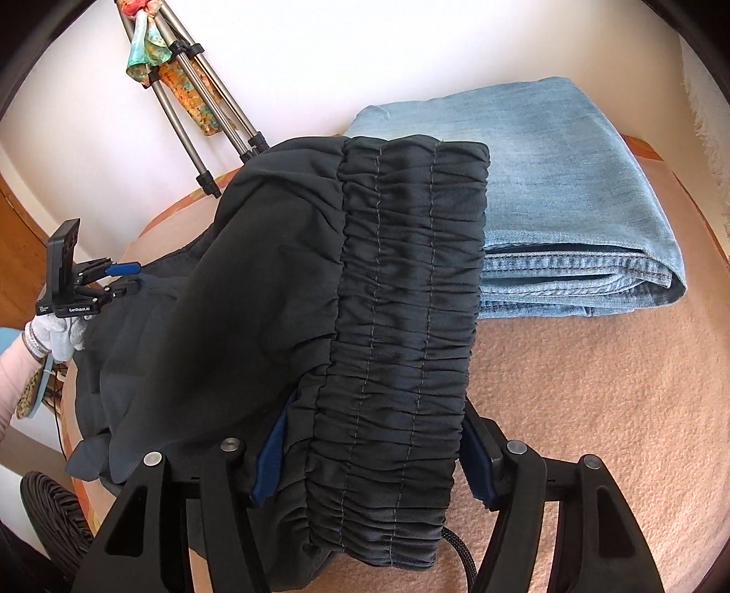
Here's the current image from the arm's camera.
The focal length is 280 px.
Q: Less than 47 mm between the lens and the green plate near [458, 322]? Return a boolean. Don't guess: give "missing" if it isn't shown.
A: missing
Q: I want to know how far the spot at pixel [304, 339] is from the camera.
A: About 105 mm.
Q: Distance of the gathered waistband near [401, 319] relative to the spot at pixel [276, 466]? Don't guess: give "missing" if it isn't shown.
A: About 64 mm.
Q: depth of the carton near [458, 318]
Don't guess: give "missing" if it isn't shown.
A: missing
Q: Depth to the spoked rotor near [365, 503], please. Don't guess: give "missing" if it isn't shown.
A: missing
